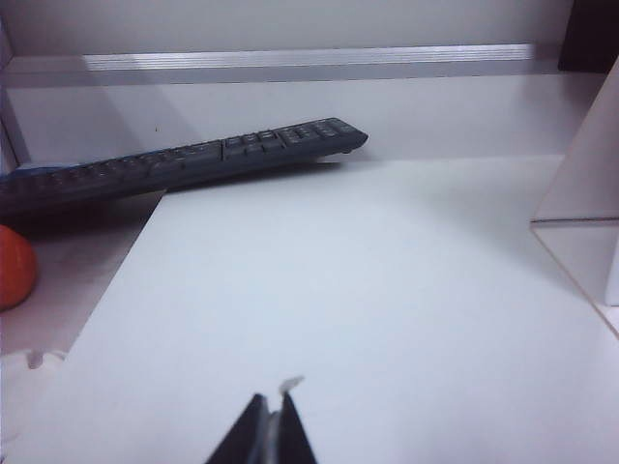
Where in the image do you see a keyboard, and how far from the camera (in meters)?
(185,165), 0.431 meters

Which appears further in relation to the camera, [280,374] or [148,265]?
[148,265]

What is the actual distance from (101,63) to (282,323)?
1.348 feet

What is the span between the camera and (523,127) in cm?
57.0

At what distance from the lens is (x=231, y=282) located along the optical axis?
309 mm

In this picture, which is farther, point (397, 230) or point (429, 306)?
point (397, 230)

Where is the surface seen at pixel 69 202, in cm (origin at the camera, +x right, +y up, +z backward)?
(-23.1, 2.9, -41.0)

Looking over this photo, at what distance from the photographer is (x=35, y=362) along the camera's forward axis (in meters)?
0.289

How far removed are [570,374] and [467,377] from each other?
5.4 cm

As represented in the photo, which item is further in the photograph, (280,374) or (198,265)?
(198,265)

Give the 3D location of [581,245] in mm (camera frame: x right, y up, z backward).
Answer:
(202, -9, -338)

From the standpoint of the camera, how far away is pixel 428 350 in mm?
250

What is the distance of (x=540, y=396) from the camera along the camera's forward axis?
0.221 metres

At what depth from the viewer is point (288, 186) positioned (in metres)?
0.451

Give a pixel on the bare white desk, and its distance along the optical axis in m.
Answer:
(339, 290), 0.299 m

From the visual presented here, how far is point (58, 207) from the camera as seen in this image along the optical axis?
411 millimetres

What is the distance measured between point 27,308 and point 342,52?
41.2 cm

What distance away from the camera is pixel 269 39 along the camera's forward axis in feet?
1.706

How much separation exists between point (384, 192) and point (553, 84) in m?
0.289
